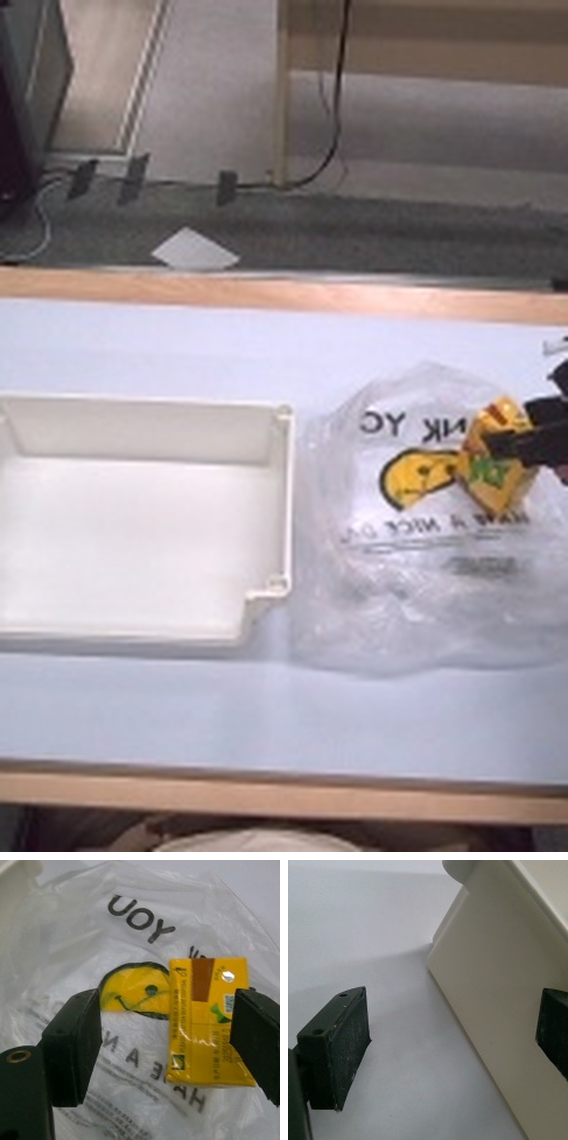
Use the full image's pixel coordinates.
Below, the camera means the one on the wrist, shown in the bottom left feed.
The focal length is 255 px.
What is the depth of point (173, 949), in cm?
24.7
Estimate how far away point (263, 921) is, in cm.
25.6
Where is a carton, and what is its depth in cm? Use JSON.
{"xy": [205, 1029], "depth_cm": 13.3}
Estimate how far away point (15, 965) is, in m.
0.230
